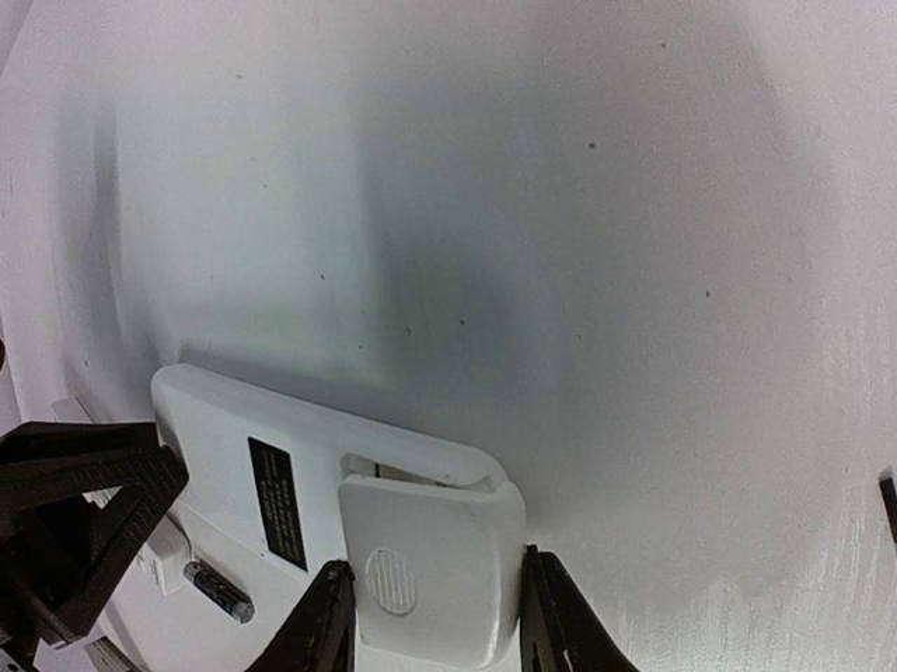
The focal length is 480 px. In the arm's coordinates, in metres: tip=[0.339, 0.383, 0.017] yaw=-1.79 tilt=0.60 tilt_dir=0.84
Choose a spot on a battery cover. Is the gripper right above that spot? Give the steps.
Battery cover: at (421, 559)
Spot straight below the gripper: (435, 582)
Offset right in the picture ≈ 0.002 m
Offset up in the picture ≈ 0.013 m
Picture right, in the arm's axes = (cos(yaw), sin(yaw)) = (cos(-1.79), sin(-1.79)) = (-0.217, -0.976)
Picture up, in the arm's axes = (-sin(yaw), cos(yaw)) = (0.976, -0.217)
Move = offset right * picture right + offset up * picture up = 0.002 * (-0.217, -0.976) + 0.013 * (0.976, -0.217) = (0.012, -0.005) m
Target = tip + move = (0.339, 0.383) + (0.012, -0.005) = (0.351, 0.378) m
Length of the move = sqrt(0.012^2 + (-0.005)^2) = 0.013 m
Lined up (within 0.02 m)? 0.013 < 0.02, so yes
